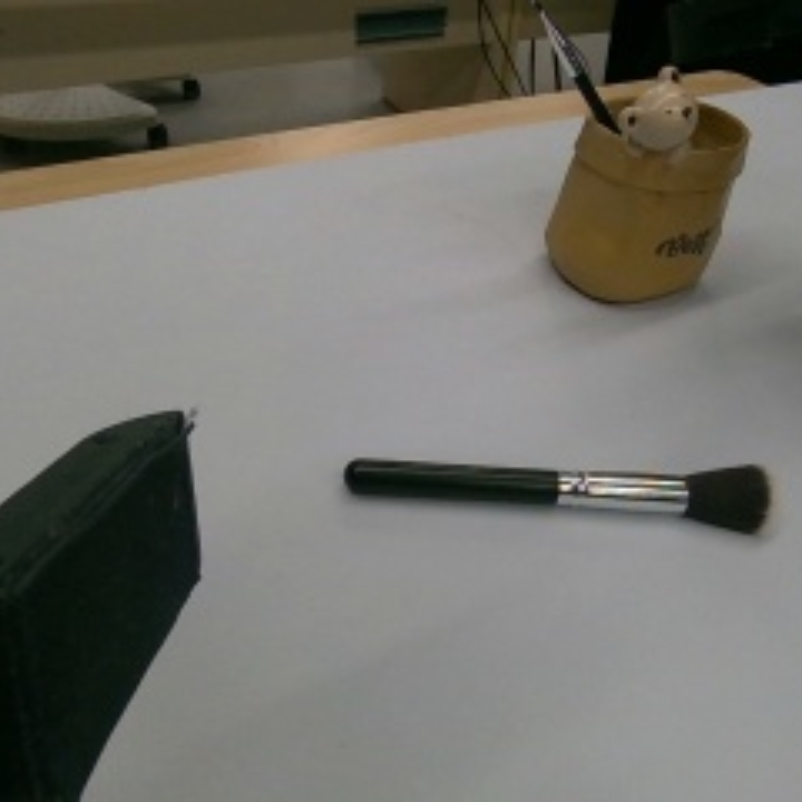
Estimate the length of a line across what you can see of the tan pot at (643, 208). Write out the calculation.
Real size ~ 7.6 cm
Edge pixels: (564, 173), (720, 225)
Size in the image = sqrt((720 - 564)**2 + (225 - 173)**2) = 164 px
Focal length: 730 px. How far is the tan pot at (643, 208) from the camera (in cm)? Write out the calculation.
Depth = focal length * real size / size in the image = 730 * 7.6 / 164 = 33.8 cm
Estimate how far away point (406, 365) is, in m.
0.31
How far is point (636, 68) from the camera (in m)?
1.37
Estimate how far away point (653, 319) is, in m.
0.35
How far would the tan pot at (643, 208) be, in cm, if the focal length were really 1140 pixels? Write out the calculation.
Depth = focal length * real size / size in the image = 1140 * 7.6 / 164 = 52.8 cm
